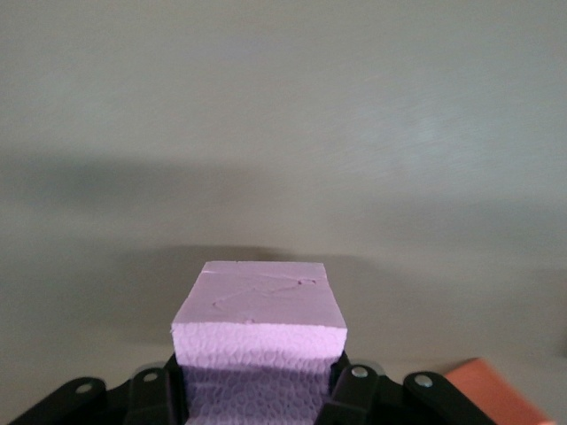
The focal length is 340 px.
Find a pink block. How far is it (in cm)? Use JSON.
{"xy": [259, 328], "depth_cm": 11.4}
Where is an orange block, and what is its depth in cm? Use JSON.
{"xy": [475, 378], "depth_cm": 22.8}
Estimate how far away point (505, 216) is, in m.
0.23
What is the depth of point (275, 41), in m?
0.21
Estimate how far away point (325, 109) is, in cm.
21.3
